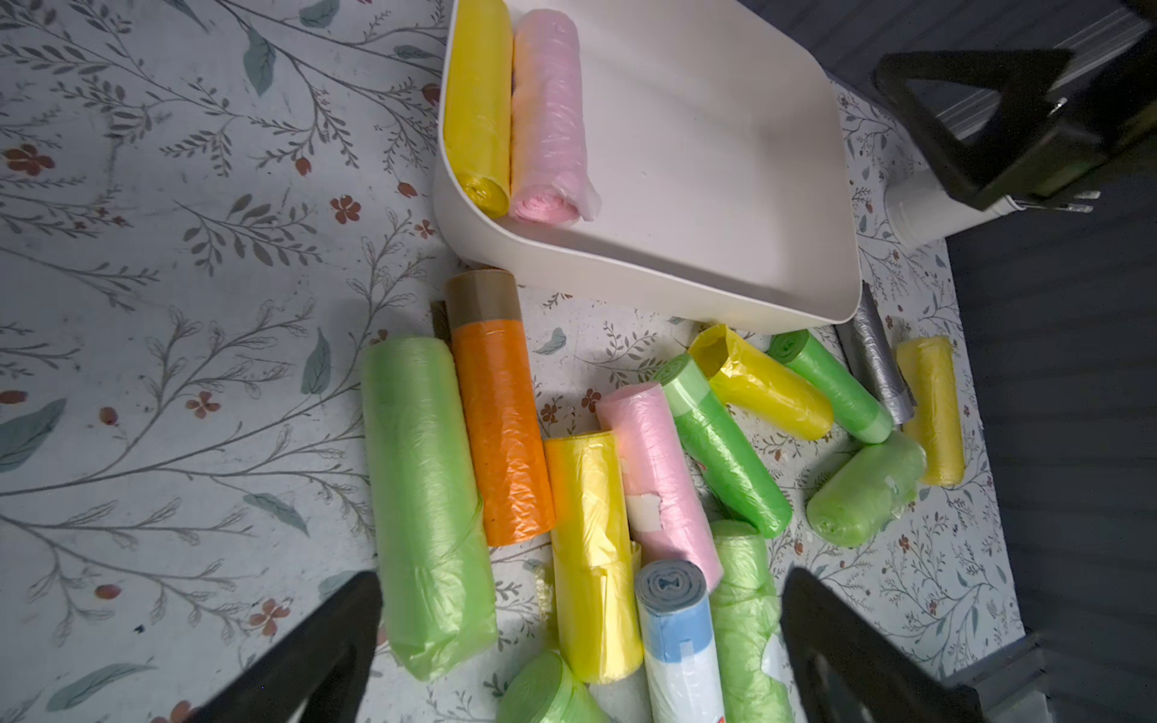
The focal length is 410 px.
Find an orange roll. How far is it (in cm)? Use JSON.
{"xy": [499, 425], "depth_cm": 22.7}
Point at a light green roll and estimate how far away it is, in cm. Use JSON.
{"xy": [425, 502], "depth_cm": 19.6}
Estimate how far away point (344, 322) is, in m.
0.234
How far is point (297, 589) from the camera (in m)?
0.205
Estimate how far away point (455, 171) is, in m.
0.237
